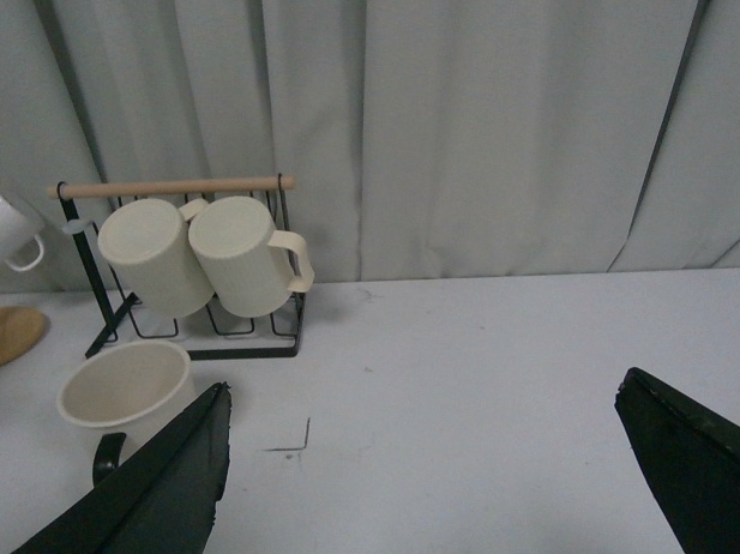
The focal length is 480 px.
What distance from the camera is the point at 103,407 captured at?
38.7 centimetres

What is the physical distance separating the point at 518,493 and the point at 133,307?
472mm

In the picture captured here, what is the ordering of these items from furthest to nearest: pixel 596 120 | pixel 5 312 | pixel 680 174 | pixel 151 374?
pixel 5 312
pixel 680 174
pixel 596 120
pixel 151 374

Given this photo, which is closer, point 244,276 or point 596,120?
point 244,276

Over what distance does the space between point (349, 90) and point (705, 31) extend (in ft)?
1.116

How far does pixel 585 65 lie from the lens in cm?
47.0

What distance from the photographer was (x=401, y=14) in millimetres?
436

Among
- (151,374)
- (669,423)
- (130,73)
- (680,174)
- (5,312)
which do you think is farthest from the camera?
(5,312)

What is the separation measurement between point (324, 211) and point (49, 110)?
30.0 centimetres

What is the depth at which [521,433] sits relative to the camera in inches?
16.26

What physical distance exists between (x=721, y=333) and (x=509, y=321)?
0.752 ft

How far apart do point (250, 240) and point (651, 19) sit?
422mm

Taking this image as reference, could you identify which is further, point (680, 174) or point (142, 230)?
point (680, 174)

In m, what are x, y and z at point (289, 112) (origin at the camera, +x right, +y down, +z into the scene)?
(-0.080, -0.165, 0.477)

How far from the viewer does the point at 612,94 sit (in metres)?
0.484

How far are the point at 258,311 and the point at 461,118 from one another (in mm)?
287

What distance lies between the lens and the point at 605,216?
57.1cm

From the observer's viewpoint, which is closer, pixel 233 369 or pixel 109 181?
pixel 233 369

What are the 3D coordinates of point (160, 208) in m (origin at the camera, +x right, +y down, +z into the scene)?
(-0.190, -0.063, 0.430)

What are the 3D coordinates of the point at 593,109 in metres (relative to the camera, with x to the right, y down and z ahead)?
(0.231, -0.174, 0.494)

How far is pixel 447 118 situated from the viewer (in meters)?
0.497

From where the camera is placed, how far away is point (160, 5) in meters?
0.435

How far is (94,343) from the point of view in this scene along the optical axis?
51.8 cm
